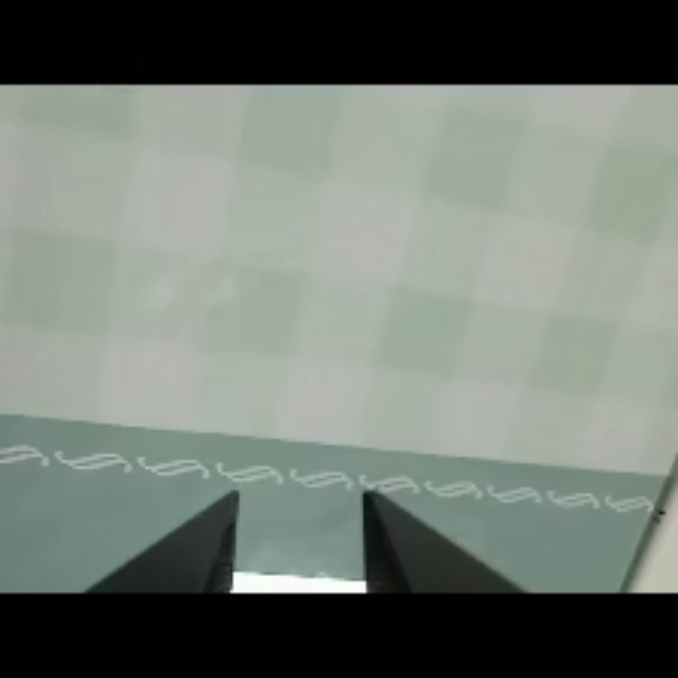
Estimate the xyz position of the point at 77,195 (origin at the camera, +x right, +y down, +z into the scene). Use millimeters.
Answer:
(-86, -72, 275)

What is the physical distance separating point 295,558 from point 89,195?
20.5 centimetres

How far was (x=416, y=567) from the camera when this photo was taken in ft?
0.473

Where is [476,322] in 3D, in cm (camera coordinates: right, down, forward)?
(8.8, -2.6, 33.5)

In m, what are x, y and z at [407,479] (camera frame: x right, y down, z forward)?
(0.059, 0.053, 0.360)

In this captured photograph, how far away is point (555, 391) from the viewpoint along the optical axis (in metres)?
0.361

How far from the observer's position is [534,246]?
32.6 cm

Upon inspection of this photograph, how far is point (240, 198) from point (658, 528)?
1.011 ft

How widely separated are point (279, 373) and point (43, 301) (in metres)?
0.107

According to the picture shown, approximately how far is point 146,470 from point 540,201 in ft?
0.722

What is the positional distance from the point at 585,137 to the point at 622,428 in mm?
159

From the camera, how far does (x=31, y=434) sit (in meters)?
0.306

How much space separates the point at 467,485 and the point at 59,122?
26.2 centimetres

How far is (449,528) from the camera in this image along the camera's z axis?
14.88 inches

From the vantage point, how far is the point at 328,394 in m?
0.332

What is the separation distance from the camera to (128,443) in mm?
318

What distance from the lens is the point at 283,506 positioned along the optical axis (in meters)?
0.349

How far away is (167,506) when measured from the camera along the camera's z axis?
1.095 feet
